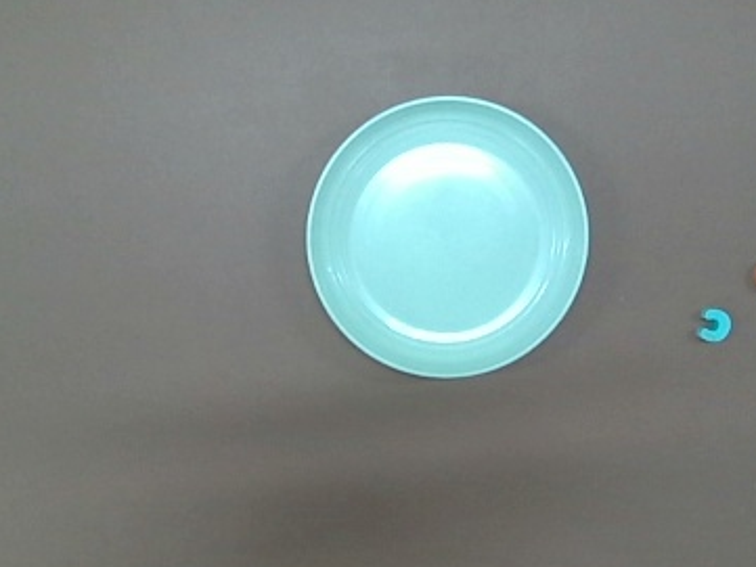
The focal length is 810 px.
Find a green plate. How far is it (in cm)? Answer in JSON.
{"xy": [449, 231], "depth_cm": 58.5}
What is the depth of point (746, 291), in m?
0.60
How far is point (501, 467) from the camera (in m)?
0.61
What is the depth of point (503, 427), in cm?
61.1
